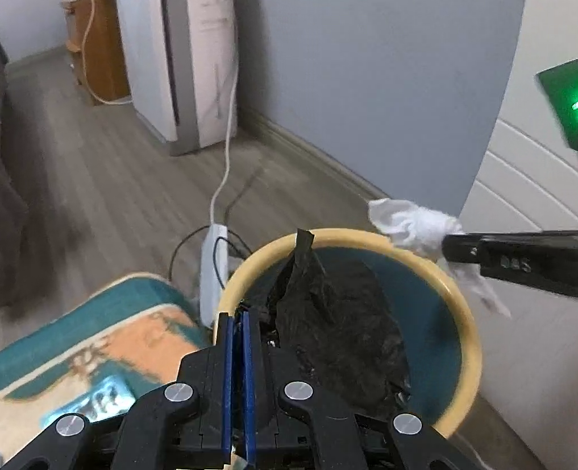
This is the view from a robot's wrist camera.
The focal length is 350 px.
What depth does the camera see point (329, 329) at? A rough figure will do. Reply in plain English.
That's 0.12 m.
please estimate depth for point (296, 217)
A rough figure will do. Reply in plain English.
0.82 m, roughly.
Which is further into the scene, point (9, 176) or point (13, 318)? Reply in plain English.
That would be point (9, 176).
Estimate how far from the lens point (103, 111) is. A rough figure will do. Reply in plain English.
Looks like 1.23 m.
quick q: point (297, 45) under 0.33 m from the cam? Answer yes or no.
No
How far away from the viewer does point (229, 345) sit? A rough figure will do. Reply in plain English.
Approximately 0.10 m.
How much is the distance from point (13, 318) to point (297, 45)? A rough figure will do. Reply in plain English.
Estimated: 0.90 m.
